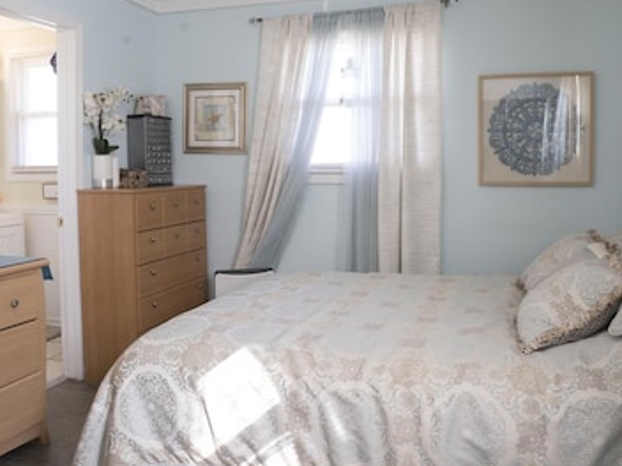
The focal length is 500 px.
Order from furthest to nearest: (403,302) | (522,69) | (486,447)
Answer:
(522,69), (403,302), (486,447)

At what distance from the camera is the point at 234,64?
3.84 metres

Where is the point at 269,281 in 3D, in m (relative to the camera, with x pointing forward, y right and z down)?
(2.92, -0.22, 0.26)

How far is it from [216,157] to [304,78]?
96cm

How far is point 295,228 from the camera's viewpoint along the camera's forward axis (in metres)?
3.82

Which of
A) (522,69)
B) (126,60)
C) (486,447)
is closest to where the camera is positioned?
(486,447)

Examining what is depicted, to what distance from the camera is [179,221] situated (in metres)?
3.72

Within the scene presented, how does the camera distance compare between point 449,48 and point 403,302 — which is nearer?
point 403,302

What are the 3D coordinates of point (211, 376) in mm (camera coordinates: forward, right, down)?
(1828, -331, 484)

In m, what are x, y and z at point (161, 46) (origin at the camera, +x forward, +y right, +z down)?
(4.04, -1.17, -1.49)

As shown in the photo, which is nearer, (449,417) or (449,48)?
(449,417)

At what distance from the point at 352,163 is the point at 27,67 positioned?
309 centimetres

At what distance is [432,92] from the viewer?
10.8 feet

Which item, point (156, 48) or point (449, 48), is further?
point (156, 48)

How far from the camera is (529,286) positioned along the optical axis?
7.80 ft

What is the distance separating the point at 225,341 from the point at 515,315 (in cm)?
118

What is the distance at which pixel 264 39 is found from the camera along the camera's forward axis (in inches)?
145

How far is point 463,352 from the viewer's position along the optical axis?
1720mm

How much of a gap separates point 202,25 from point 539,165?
2718 millimetres

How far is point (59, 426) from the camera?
296 centimetres

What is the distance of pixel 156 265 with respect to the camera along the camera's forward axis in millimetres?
3512

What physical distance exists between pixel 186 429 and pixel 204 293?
2.27 metres

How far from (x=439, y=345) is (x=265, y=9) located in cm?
294
